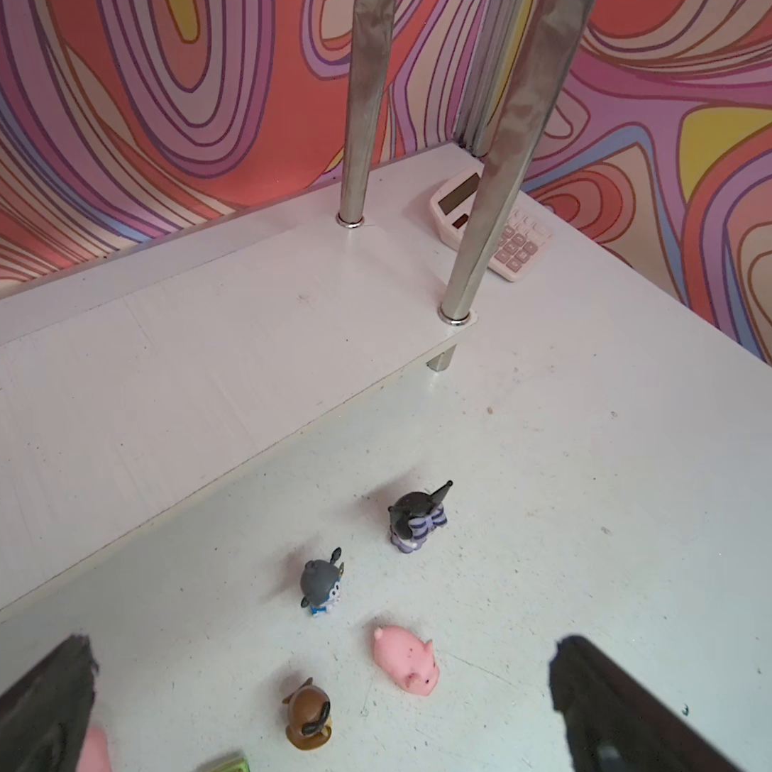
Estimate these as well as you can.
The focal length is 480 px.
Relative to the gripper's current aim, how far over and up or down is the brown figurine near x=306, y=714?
The sideways and vertical offset from the gripper's axis to the brown figurine near x=306, y=714 is 0.3 inches to the left and 7.7 inches down.
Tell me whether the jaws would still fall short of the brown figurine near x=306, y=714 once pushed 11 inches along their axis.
No.
